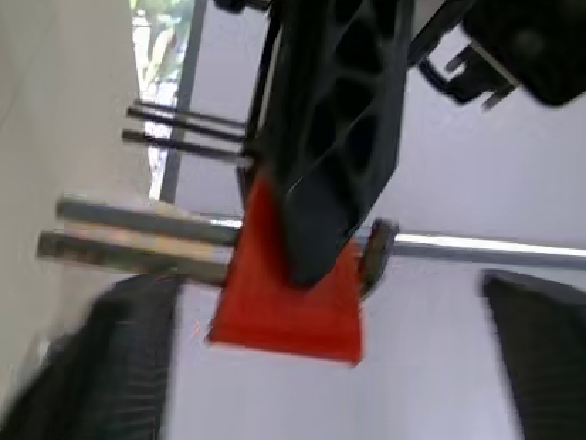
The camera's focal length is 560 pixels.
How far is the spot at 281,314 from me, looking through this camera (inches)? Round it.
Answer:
4 inches
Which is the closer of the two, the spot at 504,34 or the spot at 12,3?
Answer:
The spot at 504,34
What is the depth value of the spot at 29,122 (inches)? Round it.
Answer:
17 inches
